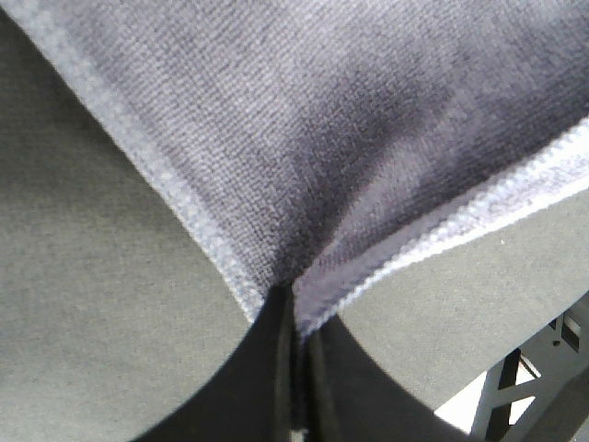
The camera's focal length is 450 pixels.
distance from camera to the surface at column 444, row 294: 19.2 cm
farther from viewpoint the surface at column 373, row 124 vs the surface at column 524, row 262: the surface at column 524, row 262
the surface at column 110, row 209 observed depth: 13.4 cm
dist the surface at column 472, row 14 to the surface at column 444, row 294: 11.4 cm
measured depth of the surface at column 137, row 85: 11.2 cm
viewer distance to the surface at column 385, row 22: 12.1 cm
